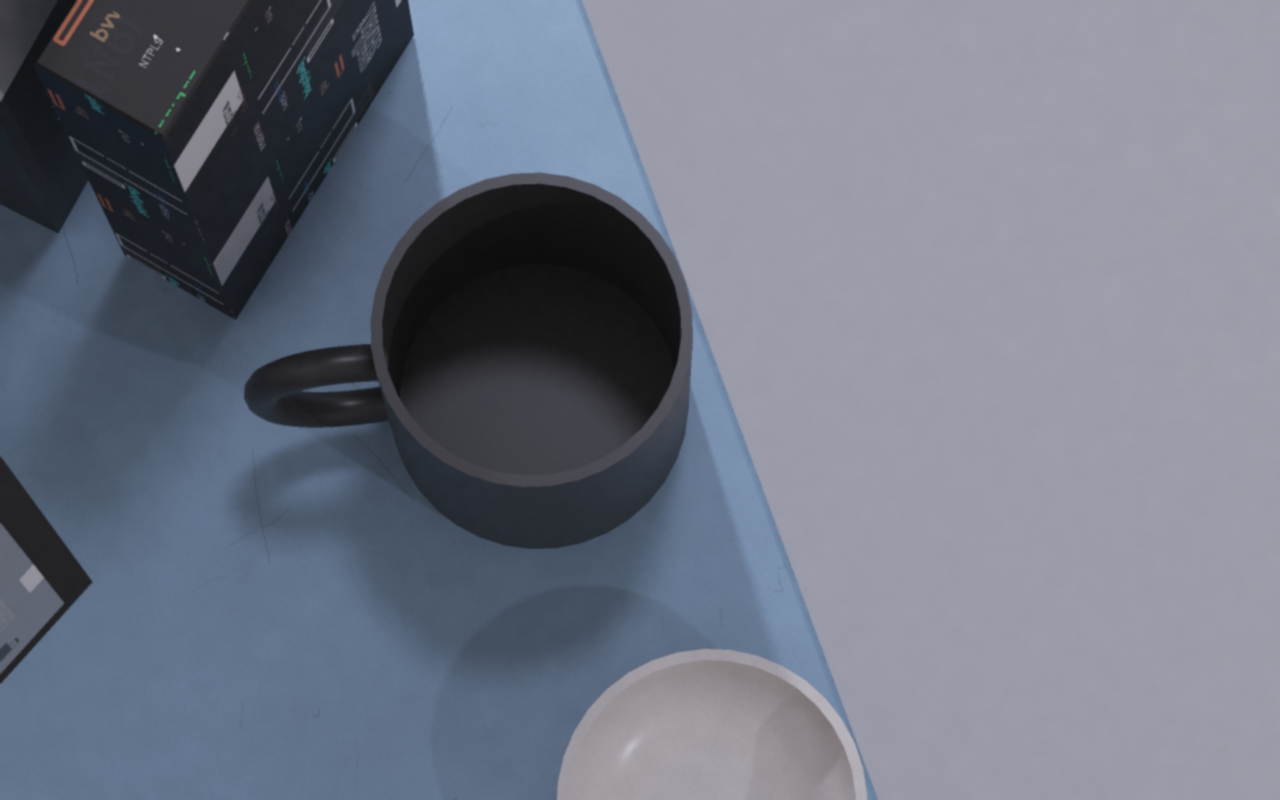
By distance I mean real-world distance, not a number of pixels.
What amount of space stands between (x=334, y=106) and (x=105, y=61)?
0.157 m

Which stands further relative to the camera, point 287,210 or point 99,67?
point 287,210

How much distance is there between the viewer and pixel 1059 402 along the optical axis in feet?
6.800

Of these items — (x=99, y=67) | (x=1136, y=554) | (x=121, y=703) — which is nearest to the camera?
(x=99, y=67)

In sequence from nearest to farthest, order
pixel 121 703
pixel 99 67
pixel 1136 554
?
pixel 99 67
pixel 121 703
pixel 1136 554

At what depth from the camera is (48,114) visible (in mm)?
1136

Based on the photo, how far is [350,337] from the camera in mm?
1202

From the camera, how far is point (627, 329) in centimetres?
119.8

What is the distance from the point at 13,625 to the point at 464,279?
217mm

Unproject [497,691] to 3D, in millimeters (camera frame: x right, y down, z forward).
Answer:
(-39, 80, 1181)

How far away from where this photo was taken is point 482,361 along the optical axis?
1196mm

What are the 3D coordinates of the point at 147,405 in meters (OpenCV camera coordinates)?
(-0.138, 0.002, 1.197)

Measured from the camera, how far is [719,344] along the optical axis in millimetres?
2078

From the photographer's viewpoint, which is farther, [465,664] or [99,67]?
[465,664]

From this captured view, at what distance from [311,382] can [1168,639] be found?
995 millimetres

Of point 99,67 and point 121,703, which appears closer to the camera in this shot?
point 99,67

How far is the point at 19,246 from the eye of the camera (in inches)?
47.52

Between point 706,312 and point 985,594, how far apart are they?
19.2 centimetres

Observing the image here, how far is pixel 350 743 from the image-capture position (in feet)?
3.864

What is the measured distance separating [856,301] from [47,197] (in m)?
0.946

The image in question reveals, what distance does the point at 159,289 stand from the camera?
1.204 meters

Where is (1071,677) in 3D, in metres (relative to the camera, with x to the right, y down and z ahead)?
(0.206, 0.132, 2.044)

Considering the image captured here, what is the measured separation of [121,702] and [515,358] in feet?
0.475
